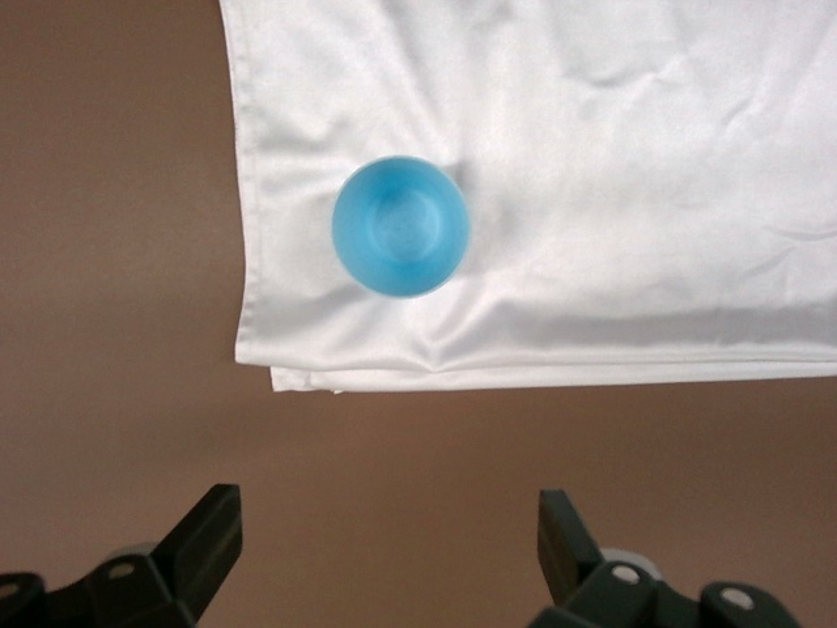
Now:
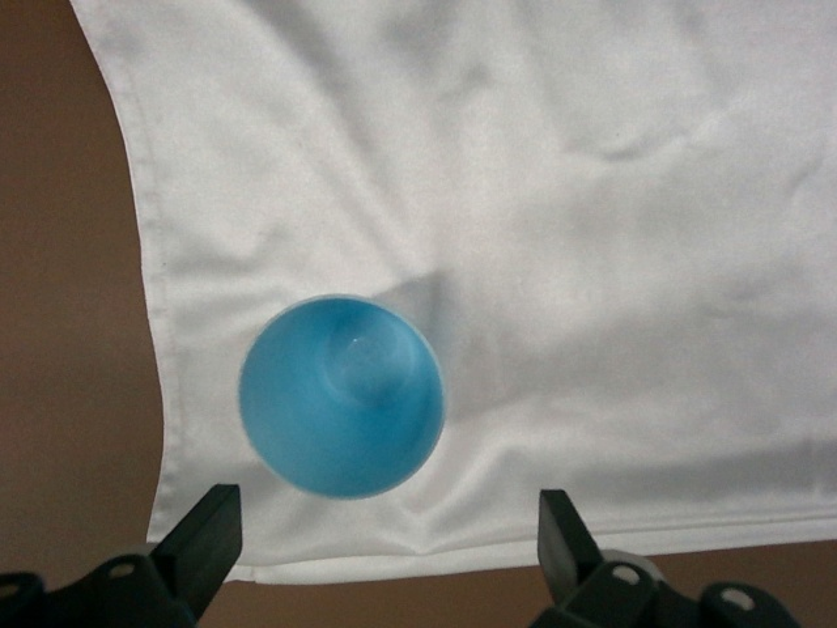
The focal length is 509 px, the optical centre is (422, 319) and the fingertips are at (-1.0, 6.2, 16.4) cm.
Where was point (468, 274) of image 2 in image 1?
[484, 165]
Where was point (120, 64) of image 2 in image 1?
out of view
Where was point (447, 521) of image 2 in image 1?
[455, 349]
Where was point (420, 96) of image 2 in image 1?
[459, 23]
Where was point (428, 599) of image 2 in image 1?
[435, 410]
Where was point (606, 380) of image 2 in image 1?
[578, 254]
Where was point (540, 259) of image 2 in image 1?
[538, 159]
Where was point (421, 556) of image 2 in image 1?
[434, 374]
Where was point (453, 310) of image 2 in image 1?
[470, 192]
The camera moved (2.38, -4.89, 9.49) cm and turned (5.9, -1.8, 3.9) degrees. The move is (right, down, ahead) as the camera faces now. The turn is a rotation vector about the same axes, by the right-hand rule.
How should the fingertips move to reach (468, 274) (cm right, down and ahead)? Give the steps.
In image 1: (484, 165)
Lens distortion: small
With the camera's turn undone = (484, 165) rotated by (-5.9, 1.8, -3.9) degrees = (490, 216)
Parallax in y = 216 - 274 = -58 px
Pixels from centre = 216 - 319 = -103 px
Depth = (focal length * move down - pixels from centre * move ahead) / parallax = (509 * (-4.89) - (-103) * 9.49) / (-58) = (-2489.01 - (-977.47)) / (-58) = -1511.54 / (-58) = 26.1 cm
Right of the camera = (x - centre x) * depth / focal length = (468 - 422) * 26.1 / 509 = 2.4 cm
Down from the camera = (y - centre y) * depth / focal length = (274 - 319) * 26.1 / 509 = -2.3 cm
Offset = (right, down, depth) - fingertips = (2.4, -2.3, 26.1) - (-1.0, 6.2, 16.4) = (3.4, -8.5, 9.7) cm
Between the fingers? no
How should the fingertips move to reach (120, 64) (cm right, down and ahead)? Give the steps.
In image 1: out of view, so can't triangulate
Depth: about 25.2 cm
Right of the camera: about -15.1 cm
Down from the camera: about -12.8 cm
Offset = (right, down, depth) - fingertips = (-15.1, -12.8, 25.2) - (-1.0, 6.2, 16.4) = (-14.1, -19.0, 8.8) cm
Between the fingers? no
